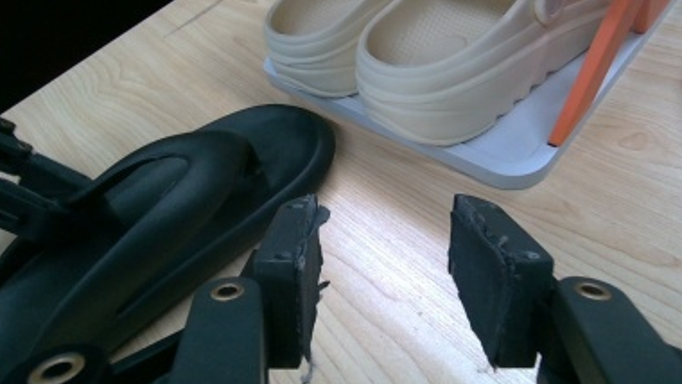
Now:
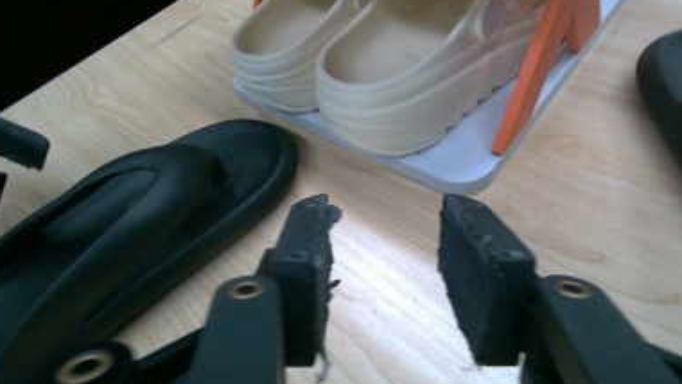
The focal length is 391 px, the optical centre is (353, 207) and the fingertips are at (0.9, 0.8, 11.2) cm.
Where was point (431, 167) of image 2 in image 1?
[480, 158]
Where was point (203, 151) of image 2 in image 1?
[236, 138]
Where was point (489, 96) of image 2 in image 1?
[543, 81]
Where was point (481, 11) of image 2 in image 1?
out of view
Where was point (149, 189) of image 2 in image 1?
[182, 177]
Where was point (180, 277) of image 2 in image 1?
[213, 269]
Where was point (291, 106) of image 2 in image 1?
[327, 91]
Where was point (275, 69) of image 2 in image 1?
[311, 50]
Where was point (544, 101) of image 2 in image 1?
[606, 86]
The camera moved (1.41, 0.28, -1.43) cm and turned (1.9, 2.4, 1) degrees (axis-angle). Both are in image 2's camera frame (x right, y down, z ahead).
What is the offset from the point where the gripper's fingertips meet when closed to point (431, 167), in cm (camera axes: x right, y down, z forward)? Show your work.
In image 1: (480, 158)
Lens distortion: small
With the camera's turn undone = (480, 158) rotated by (-1.9, -2.4, -1) degrees = (461, 170)
Disparity in x = 461 - 431 = 30 px
Pixels from centre = 461 - 353 = 108 px
Depth = (focal length * move right - pixels from centre * move ahead) / disparity = (391 * 1.41 - 108 * (-1.43)) / 30 = (551.31 - (-154.44)) / 30 = 705.75 / 30 = 23.5 cm
Right of the camera = (x - centre x) * depth / focal length = (431 - 353) * 23.5 / 391 = 4.7 cm
Down from the camera = (y - centre y) * depth / focal length = (167 - 207) * 23.5 / 391 = -2.4 cm
Offset = (right, down, depth) - fingertips = (4.7, -2.4, 23.5) - (0.9, 0.8, 11.2) = (3.8, -3.2, 12.3) cm
If I closed now, would that point be between the fingertips? no
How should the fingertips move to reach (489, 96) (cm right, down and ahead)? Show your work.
In image 1: (543, 81)
Lens distortion: small
With the camera's turn undone = (543, 81) rotated by (-1.9, -2.4, -1) degrees = (519, 94)
Disparity in x = 519 - 489 = 30 px
Pixels from centre = 519 - 353 = 166 px
Depth = (focal length * move right - pixels from centre * move ahead) / disparity = (391 * 1.41 - 166 * (-1.43)) / 30 = (551.31 - (-237.38)) / 30 = 788.69 / 30 = 26.3 cm
Right of the camera = (x - centre x) * depth / focal length = (489 - 353) * 26.3 / 391 = 9.1 cm
Down from the camera = (y - centre y) * depth / focal length = (96 - 207) * 26.3 / 391 = -7.5 cm
Offset = (right, down, depth) - fingertips = (9.1, -7.5, 26.3) - (0.9, 0.8, 11.2) = (8.2, -8.3, 15.1) cm
If I closed now, would that point be between the fingertips? no
